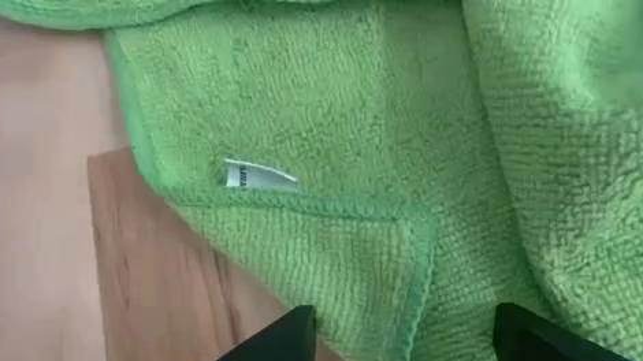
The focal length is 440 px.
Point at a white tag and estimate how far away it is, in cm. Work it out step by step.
Location: (256, 174)
Opposite edges: (228, 173), (295, 177)
Size in pixels = √((295 − 228)² + (177 − 173)²) = 67 px
Actual size ≈ 1.8 cm
Distance from the camera = focal length × actual size / size in pixels = 440 × 1.8 / 67 = 11.8 cm
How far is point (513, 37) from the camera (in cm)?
10.5
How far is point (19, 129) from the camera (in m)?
0.133
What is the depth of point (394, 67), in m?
0.119
